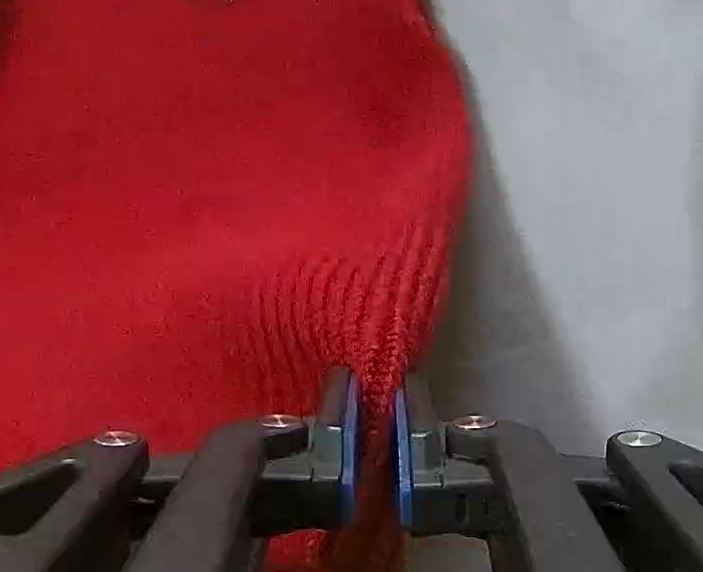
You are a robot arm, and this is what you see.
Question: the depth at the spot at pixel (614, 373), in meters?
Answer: About 0.268 m.

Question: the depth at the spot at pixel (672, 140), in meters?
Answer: About 0.285 m.

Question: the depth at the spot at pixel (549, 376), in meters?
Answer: About 0.281 m.

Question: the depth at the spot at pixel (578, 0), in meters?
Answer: About 0.330 m.

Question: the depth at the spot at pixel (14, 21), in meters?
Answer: About 0.561 m.

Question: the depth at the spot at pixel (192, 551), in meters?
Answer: About 0.069 m.

